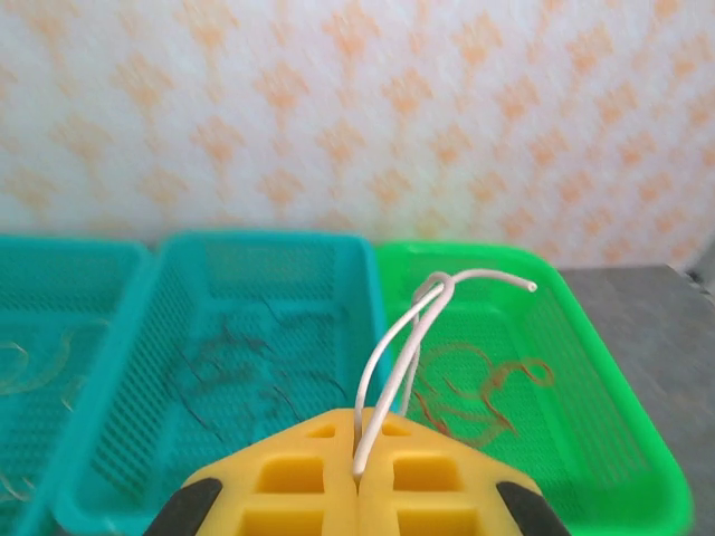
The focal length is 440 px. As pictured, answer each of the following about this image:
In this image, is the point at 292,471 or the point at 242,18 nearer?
the point at 292,471

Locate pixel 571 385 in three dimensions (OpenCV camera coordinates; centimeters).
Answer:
(25.6, 13.6, 50.9)

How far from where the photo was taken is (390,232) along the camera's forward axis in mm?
636

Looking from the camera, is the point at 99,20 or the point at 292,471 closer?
the point at 292,471

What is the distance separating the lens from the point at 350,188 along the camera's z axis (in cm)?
57.5

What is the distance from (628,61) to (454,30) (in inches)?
9.18

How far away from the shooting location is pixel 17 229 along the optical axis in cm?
52.6

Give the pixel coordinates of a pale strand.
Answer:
(436, 288)

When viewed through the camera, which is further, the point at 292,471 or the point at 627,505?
the point at 627,505

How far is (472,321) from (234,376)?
1.096 ft

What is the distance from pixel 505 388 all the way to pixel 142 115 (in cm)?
52.5

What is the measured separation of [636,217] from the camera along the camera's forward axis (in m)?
0.71

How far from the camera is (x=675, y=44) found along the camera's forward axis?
524mm

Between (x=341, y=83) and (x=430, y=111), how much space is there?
0.12 meters

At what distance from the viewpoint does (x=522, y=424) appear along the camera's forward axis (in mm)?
509

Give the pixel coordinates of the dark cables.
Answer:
(246,363)

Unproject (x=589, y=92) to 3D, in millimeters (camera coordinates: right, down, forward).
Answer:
(297, -222, 546)

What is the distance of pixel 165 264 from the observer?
513 mm

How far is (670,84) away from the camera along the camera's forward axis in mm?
559
